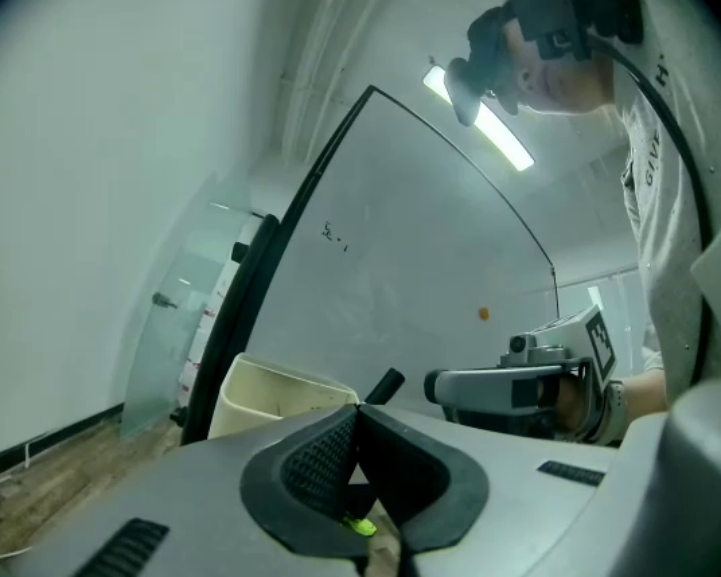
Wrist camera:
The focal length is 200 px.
Operator: I want to know how far the point at <328, 125> is from the camera. In inches, please.
Robot: 94.1 inches
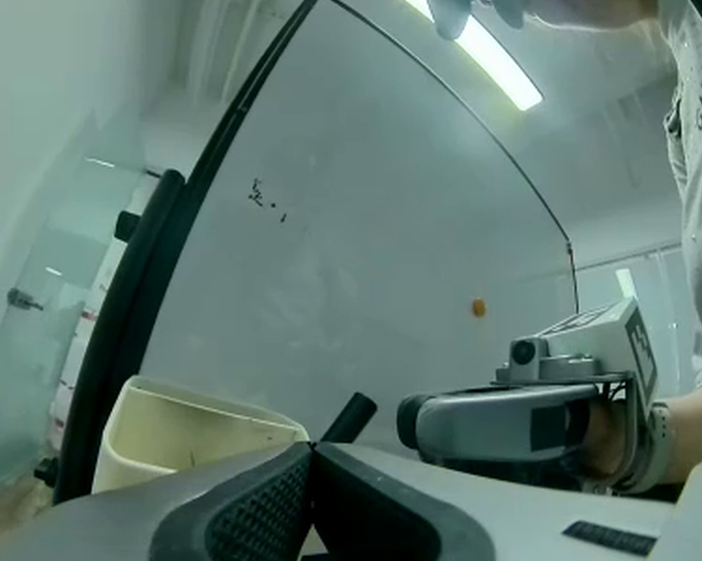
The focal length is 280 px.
Operator: I want to know how far the point at <349, 371> is from the camera. In inches, please.
Robot: 11.2 inches
